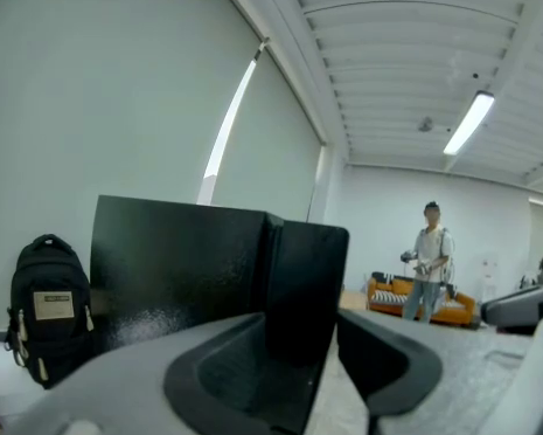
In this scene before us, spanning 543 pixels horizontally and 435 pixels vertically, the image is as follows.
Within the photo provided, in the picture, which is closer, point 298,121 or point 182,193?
point 182,193

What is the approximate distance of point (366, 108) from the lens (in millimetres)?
2013

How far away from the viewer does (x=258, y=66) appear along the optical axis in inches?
48.74

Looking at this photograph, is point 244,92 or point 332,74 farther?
point 332,74

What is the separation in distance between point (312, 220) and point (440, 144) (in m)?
2.53

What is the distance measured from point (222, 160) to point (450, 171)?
150.69 inches

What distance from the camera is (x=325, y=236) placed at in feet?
0.35

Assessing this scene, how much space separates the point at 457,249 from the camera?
215.5 centimetres

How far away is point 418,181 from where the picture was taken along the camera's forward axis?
8.891ft

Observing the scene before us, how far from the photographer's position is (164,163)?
0.83 metres

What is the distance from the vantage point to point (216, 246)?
109mm

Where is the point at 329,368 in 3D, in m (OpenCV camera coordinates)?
(0.409, 1.141, 1.015)

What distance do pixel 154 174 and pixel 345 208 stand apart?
126.91 inches

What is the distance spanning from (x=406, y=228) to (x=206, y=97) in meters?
3.52

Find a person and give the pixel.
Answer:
(429, 262)

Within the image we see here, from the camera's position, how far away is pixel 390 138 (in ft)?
8.02

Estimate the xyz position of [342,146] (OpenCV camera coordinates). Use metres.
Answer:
(1.261, -1.301, 2.916)

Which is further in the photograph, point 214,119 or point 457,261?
point 457,261
